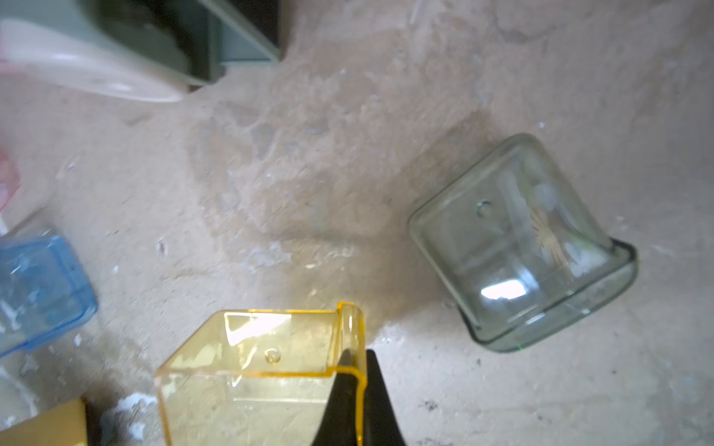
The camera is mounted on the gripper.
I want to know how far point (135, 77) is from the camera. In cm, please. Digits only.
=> 8.6
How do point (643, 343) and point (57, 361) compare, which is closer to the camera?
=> point (643, 343)
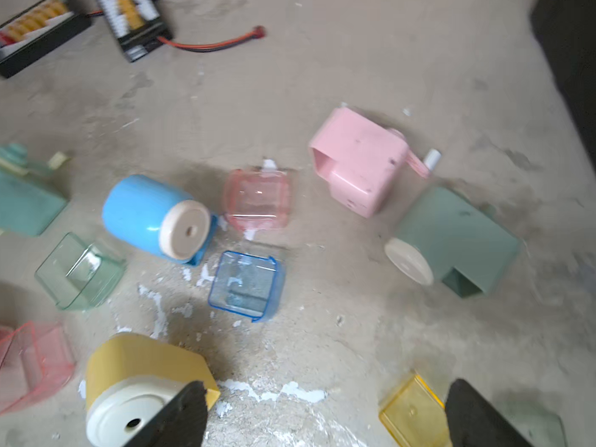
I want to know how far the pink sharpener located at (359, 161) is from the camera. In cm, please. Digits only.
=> 24.7
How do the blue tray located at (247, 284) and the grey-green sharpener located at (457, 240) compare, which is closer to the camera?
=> grey-green sharpener
